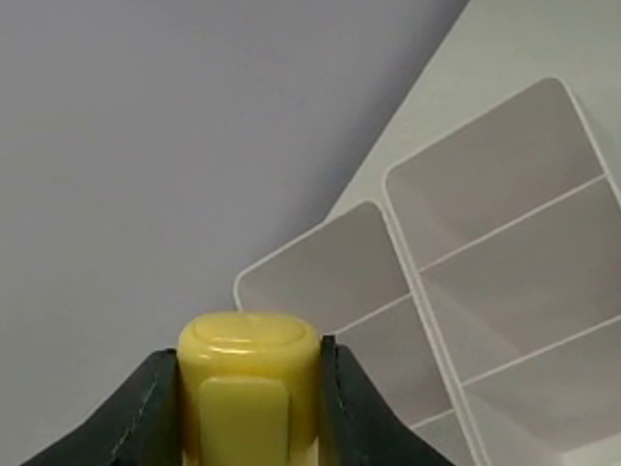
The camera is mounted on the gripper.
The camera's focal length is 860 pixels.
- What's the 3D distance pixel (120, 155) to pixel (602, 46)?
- 31.6 centimetres
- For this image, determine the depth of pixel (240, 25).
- 59.4 centimetres
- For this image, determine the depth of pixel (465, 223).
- 41.8 centimetres
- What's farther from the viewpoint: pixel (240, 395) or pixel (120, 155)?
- pixel (120, 155)
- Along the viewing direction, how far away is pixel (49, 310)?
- 57.8 centimetres
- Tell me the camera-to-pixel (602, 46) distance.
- 54.4 centimetres
